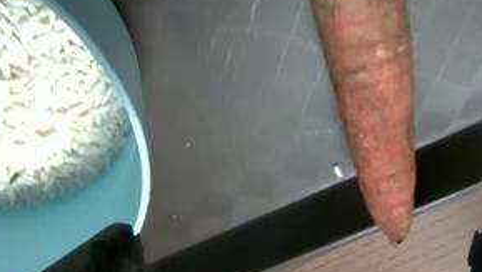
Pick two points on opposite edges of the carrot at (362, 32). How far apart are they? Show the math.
Actual size ~ 2.3 cm
Edges: (320, 39), (408, 25)
Size in the image = sqrt((408 - 320)**2 + (39 - 25)**2) = 89 px
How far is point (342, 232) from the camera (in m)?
0.184
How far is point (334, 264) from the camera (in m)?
0.213
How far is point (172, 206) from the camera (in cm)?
19.1
